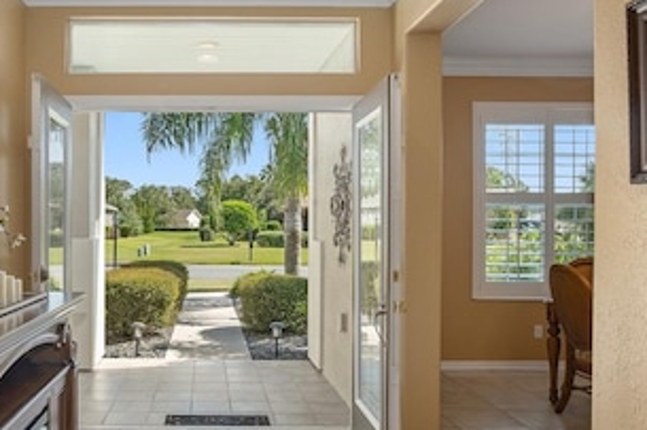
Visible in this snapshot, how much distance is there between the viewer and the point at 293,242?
35.8 feet

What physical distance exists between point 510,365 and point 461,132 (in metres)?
2.21

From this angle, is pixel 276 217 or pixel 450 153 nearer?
pixel 450 153

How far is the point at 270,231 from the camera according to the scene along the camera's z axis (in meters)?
14.5

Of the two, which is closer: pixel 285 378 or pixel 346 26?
pixel 346 26

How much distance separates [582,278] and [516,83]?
2.25 meters

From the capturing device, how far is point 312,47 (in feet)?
15.3

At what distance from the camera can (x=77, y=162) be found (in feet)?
20.7

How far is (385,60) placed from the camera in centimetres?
457

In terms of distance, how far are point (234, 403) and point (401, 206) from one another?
2.47 m

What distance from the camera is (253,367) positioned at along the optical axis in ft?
22.2

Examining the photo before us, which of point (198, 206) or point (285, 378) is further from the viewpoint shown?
point (198, 206)

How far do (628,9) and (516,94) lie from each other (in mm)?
4985

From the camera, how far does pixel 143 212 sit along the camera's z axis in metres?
13.6

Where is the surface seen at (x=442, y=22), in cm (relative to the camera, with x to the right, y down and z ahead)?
(63, -107, 411)

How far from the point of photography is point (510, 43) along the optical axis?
20.3 feet

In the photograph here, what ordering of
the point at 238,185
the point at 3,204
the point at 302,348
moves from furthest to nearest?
the point at 238,185, the point at 302,348, the point at 3,204

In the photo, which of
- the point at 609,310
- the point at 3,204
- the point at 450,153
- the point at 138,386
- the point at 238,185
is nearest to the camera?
the point at 609,310

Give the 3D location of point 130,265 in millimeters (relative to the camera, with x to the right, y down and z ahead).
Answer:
(-3050, 802, 10803)

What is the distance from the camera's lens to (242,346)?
27.1 feet

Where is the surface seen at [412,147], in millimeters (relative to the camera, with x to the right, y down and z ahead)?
(504, -402, 4344)

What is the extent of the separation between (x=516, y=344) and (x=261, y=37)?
3.99 meters

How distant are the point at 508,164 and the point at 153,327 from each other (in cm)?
432
